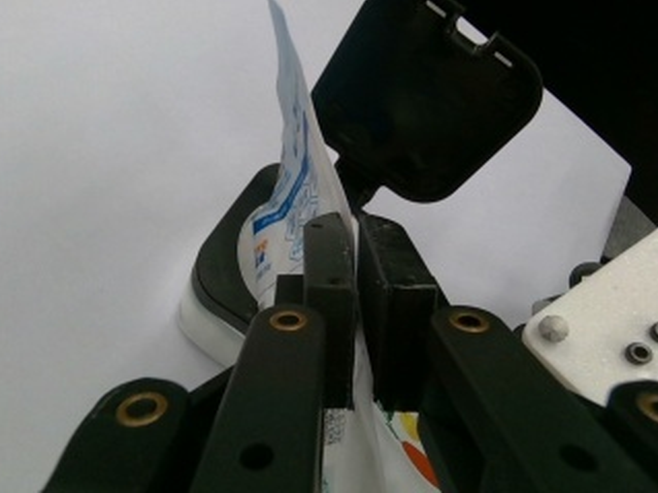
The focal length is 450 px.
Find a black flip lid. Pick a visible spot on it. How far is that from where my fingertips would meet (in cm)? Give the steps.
Where the fingertips would meet: pixel (345, 253), depth ≈ 11.2 cm
Black flip lid: pixel (425, 95), depth ≈ 16.8 cm
Forward = object depth − fingertip depth = 16.8 − 11.2 = 5.6 cm
Right of the fingertips ≈ 3.5 cm
Down from the fingertips ≈ -5.8 cm
Distance = √(forward² + right² + down²) = √(5.6² + 3.5² + (-5.8)²) = 8.8 cm
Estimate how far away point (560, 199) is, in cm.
38.5
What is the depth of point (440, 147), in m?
0.178
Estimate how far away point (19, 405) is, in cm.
19.5
